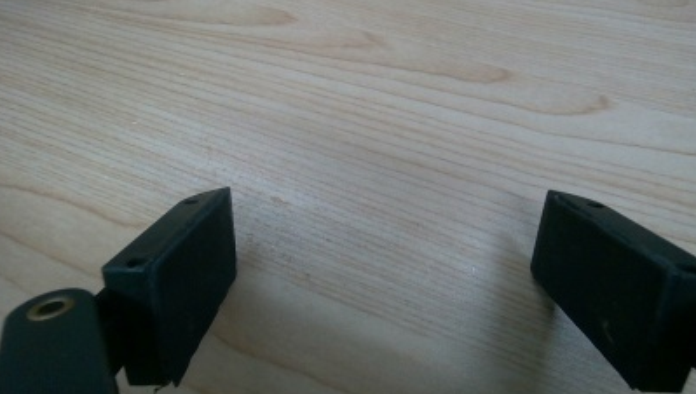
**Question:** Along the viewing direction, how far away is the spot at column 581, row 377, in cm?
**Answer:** 8.8 centimetres.

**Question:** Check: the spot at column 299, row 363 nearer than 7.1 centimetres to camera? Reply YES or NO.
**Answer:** NO.

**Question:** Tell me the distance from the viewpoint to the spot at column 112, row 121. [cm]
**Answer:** 12.5 centimetres.

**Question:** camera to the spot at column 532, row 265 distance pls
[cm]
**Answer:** 10.0 centimetres.

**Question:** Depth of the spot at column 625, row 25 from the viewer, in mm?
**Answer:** 144 millimetres.

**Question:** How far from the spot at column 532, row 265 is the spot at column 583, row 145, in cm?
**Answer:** 4.6 centimetres.

